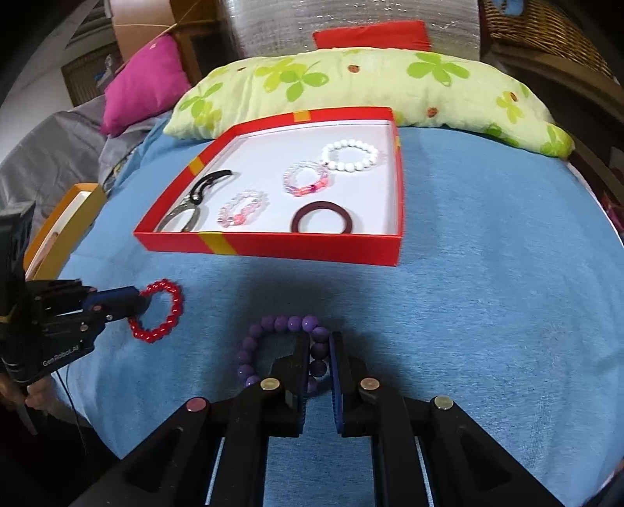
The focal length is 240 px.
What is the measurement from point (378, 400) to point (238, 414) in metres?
0.04

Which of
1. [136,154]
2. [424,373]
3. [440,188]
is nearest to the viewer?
[424,373]

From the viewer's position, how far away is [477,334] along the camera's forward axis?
11.9 cm

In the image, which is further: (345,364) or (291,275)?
(291,275)

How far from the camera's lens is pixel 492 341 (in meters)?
0.11

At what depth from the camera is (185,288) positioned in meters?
0.18

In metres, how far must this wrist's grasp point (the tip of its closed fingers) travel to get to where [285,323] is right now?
0.03

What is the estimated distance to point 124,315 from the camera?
15.4 cm

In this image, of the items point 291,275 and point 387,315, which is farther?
point 291,275

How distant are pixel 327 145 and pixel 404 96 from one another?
0.532ft

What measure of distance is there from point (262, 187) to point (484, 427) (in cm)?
27.5

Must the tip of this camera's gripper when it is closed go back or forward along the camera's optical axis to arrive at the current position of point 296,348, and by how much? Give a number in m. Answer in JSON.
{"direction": "back", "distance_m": 0.026}

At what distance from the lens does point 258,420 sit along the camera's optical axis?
0.198 feet

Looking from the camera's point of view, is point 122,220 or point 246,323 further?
point 122,220

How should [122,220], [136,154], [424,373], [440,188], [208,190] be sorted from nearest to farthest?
1. [424,373]
2. [440,188]
3. [208,190]
4. [122,220]
5. [136,154]

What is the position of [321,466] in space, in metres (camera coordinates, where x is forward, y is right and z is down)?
(0.097, 0.003, 0.101)

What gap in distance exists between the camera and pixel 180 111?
356 millimetres

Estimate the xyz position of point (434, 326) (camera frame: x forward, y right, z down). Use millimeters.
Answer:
(129, 71, 31)

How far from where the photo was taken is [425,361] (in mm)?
118

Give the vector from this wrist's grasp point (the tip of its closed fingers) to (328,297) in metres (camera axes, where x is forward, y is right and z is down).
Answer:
(0.024, 0.007, -0.022)

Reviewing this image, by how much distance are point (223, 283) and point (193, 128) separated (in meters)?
0.40

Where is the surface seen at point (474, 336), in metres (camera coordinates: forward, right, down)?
(0.119, 0.096, 0.037)

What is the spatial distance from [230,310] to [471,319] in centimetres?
16.1

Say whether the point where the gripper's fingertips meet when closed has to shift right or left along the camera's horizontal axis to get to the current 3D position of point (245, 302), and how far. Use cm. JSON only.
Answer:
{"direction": "left", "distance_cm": 5.1}

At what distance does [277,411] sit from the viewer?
0.07m

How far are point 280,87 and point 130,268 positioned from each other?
0.36 metres

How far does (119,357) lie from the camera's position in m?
0.15
